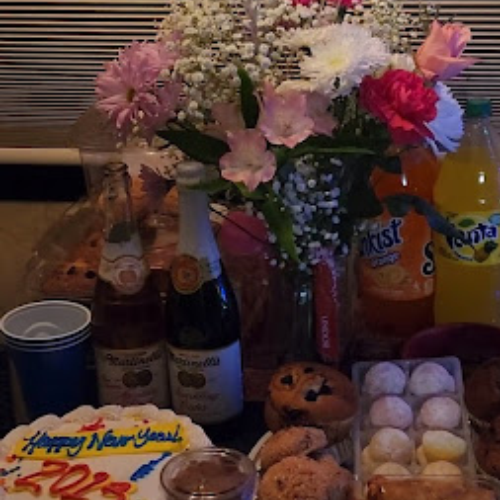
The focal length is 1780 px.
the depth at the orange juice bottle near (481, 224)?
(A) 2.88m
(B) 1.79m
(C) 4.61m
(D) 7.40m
B
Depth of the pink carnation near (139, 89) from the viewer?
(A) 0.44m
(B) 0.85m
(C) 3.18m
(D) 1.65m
D
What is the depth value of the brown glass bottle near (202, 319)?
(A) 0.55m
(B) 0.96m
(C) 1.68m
C
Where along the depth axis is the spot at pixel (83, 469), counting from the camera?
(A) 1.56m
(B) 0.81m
A
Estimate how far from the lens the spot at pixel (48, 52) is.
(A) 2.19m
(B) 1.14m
A
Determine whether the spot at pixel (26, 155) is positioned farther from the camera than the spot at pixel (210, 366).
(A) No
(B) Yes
B
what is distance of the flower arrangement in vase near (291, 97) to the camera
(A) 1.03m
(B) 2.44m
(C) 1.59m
C
